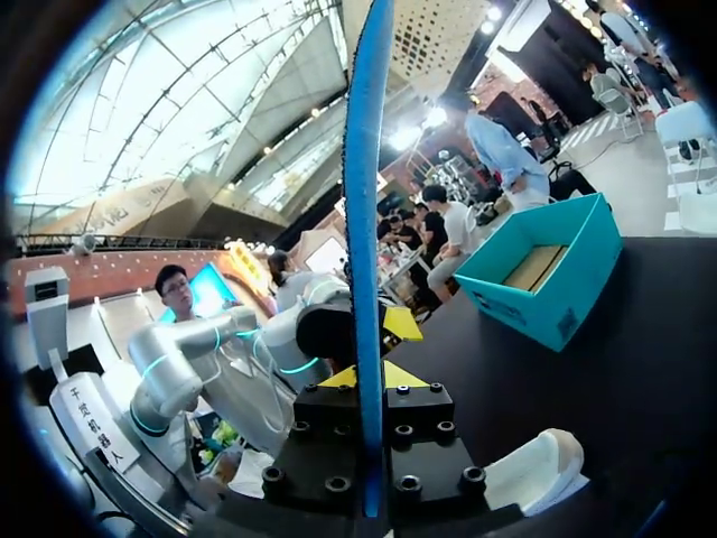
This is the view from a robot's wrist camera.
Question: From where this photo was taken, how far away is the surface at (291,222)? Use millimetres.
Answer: 7370 millimetres

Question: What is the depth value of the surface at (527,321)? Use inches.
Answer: 14.4 inches

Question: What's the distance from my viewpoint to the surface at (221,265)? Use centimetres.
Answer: 420.0 centimetres

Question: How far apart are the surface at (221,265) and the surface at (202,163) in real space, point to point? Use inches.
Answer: 97.5 inches

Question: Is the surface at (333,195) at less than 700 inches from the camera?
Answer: yes

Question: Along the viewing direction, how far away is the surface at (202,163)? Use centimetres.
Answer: 385.0 centimetres

